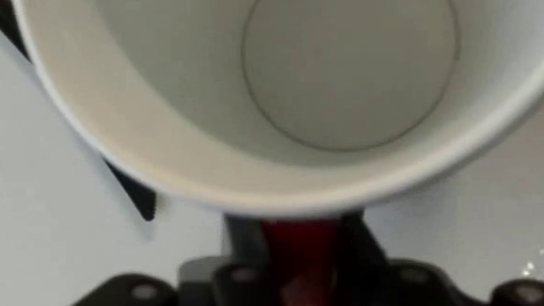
Estimate the distance between the camera and pixel [5, 28].
[1] 0.261 meters
[2] 0.151 meters
Answer: 1
Quick one: depth of pixel [1, 155]?
[1] 0.268 meters
[2] 0.085 meters
[3] 0.151 meters
Answer: 1
Estimate the real-world distance between pixel [5, 28] and pixel [1, 155].
[1] 0.051 meters
[2] 0.078 meters
Answer: 1
Next, the distance between pixel [193, 234] and pixel [15, 134].
[1] 0.157 meters
[2] 0.557 meters
[3] 0.083 meters
[4] 0.296 meters
Answer: 3
What is the Euclidean distance between pixel [82, 224] and pixel [40, 112]?
[1] 0.069 meters
[2] 0.099 meters
[3] 0.048 meters
Answer: 3
Tell me how far into the scene pixel [193, 234] sits, measured from the camera.
[1] 0.492 meters
[2] 0.937 meters
[3] 1.782 meters
[4] 0.259 meters
Answer: 4
What's the camera's distance to pixel [520, 171]?
[1] 0.244 meters
[2] 0.753 meters
[3] 0.517 meters
[4] 0.356 meters
Answer: 1
